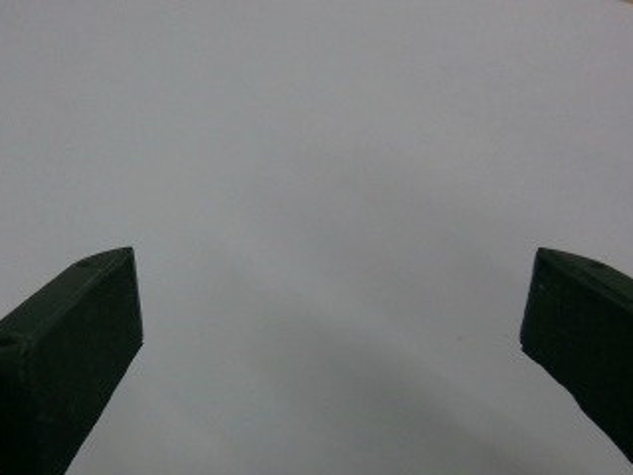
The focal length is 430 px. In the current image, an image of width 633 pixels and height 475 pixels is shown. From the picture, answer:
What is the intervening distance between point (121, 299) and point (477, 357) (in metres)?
0.108

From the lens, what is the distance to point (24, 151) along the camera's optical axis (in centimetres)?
18.0

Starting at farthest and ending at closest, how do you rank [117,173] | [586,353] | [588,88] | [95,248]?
[588,88], [117,173], [95,248], [586,353]

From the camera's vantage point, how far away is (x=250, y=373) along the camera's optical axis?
0.427 feet

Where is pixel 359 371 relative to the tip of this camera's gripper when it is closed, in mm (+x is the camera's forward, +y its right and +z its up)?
(20, 10, -35)

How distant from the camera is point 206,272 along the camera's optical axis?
15.0 cm

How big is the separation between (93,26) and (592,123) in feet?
0.880

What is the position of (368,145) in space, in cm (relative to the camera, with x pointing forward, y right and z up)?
(19.2, 2.3, 4.1)

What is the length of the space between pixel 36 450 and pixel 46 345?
0.049ft

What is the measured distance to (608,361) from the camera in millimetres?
76

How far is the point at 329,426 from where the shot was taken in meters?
0.123

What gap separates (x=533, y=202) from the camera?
0.178 m

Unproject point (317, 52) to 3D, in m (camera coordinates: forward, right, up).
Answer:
(0.233, 0.000, 0.100)

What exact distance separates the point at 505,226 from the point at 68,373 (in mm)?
155

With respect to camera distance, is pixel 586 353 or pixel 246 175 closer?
pixel 586 353

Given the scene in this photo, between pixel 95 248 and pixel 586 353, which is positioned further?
pixel 95 248

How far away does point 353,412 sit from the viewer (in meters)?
0.125

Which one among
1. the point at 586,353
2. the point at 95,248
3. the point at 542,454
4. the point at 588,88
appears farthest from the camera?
the point at 588,88

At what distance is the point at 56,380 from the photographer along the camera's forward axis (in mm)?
63

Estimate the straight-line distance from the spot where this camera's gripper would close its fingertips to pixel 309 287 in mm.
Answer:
38

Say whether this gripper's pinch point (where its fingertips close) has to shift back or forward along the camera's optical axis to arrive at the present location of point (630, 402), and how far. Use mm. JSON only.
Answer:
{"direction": "back", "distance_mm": 41}

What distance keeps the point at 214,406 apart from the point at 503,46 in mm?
238

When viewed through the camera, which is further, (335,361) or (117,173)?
(117,173)

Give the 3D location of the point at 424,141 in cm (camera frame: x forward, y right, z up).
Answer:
(19.5, 4.8, 4.3)

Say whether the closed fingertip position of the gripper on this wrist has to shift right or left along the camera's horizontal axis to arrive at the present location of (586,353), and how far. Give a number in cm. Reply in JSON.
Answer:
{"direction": "right", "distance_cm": 4.6}

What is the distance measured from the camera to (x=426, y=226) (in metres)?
0.167

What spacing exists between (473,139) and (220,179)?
11.5cm
